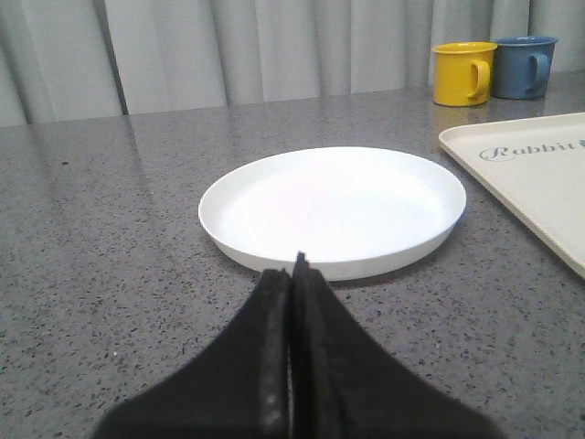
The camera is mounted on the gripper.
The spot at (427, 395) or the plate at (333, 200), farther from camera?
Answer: That's the plate at (333, 200).
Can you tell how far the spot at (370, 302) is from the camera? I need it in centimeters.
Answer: Approximately 23.8 centimeters.
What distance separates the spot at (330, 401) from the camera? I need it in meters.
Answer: Its depth is about 0.067 meters.
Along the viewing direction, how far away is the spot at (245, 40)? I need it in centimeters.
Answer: The camera is 66.9 centimeters from the spot at (245, 40).
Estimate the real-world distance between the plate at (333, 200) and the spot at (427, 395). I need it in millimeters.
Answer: My estimate is 285 millimeters.
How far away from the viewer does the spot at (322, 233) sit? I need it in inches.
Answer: It's about 12.0 inches away.
